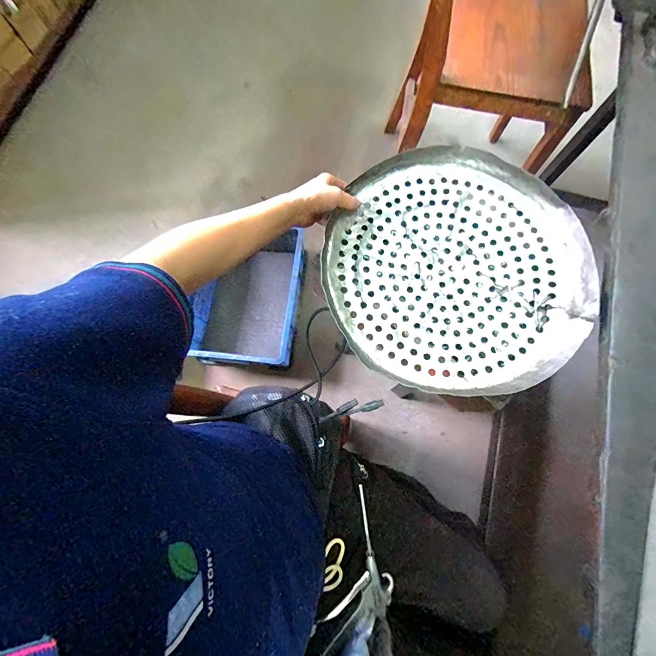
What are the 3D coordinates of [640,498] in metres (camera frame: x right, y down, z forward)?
(0.353, 0.192, 0.374)

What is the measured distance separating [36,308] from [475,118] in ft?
4.58

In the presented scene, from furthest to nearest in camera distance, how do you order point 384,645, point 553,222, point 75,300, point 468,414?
point 468,414 > point 553,222 > point 384,645 > point 75,300

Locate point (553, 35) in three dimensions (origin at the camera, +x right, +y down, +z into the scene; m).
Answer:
(0.507, -0.657, 0.744)

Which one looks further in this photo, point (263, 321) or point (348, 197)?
point (263, 321)

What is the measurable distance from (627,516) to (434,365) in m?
0.26

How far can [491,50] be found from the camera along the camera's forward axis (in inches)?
29.03

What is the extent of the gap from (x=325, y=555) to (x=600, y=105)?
1110 mm

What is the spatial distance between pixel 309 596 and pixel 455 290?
17.50 inches

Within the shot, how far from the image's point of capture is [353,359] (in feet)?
3.37

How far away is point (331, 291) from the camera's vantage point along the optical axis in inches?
19.06

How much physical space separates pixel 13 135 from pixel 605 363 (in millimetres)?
2114

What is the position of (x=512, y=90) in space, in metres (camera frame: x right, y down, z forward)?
(0.410, -0.528, 0.735)

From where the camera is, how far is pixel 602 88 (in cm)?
76.2

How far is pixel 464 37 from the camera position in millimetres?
728

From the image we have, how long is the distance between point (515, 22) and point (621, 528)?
38.96 inches

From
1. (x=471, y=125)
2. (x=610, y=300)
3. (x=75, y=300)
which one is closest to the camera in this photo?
(x=75, y=300)

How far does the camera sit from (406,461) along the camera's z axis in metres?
0.95

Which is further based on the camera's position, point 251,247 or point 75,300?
point 251,247

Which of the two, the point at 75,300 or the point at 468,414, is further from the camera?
the point at 468,414

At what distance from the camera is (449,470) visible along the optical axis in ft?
3.02

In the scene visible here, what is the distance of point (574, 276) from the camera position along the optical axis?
0.48 meters

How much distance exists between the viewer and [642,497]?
0.37 m
